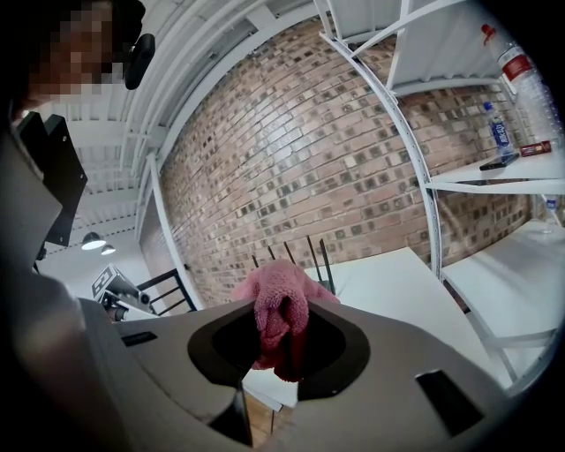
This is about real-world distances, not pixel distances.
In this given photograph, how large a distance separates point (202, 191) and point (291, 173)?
33.67 inches

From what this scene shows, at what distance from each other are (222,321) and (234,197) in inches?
36.67

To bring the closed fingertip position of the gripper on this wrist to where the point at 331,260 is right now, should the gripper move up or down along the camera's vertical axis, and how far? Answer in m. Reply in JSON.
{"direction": "down", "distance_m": 0.140}

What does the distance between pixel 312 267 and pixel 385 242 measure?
1.330 ft

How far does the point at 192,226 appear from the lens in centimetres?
127.9

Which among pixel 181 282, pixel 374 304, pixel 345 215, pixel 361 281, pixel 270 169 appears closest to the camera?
pixel 374 304

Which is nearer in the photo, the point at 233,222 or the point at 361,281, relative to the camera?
the point at 361,281

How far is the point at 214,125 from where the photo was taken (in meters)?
0.868

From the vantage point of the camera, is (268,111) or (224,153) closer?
(268,111)

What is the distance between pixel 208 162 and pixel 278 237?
2.791 feet

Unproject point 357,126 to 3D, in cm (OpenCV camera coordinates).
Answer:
(34.9, -45.7, 48.5)

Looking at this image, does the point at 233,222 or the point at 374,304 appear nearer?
the point at 374,304

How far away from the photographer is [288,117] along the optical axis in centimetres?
61.7

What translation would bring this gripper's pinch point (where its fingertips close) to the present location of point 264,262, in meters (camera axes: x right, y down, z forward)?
(-0.113, 0.207, 0.797)

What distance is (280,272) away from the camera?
98 millimetres

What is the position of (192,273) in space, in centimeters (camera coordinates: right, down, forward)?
(-123.5, 66.1, 157.9)

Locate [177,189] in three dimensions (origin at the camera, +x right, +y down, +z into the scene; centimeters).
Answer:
(-121.8, -42.3, 130.7)

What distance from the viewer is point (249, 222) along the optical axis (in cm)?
88.7

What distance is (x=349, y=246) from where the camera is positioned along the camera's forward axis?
626 mm

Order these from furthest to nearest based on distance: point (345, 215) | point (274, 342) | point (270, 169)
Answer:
point (270, 169), point (345, 215), point (274, 342)

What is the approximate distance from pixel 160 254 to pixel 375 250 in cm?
356.7

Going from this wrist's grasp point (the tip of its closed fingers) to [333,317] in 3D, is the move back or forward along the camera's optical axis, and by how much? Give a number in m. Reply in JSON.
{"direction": "back", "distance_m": 0.041}

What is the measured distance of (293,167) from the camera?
67.0cm

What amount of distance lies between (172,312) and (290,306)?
225.9 cm

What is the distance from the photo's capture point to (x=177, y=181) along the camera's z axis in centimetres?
129.0

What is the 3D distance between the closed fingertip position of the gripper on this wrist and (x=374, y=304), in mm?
400

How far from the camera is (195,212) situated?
3.929 feet
